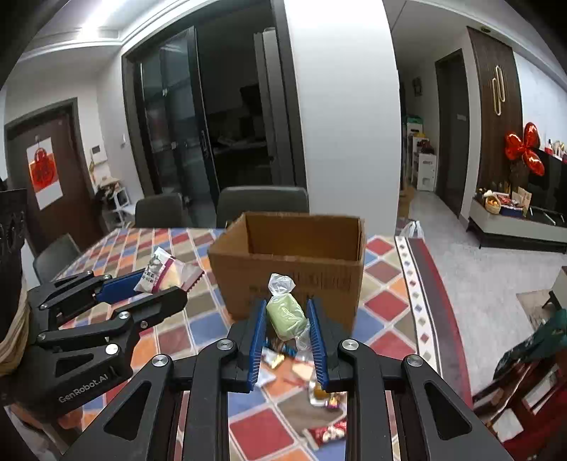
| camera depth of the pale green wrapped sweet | 10.7 cm |
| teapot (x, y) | no teapot in this image |
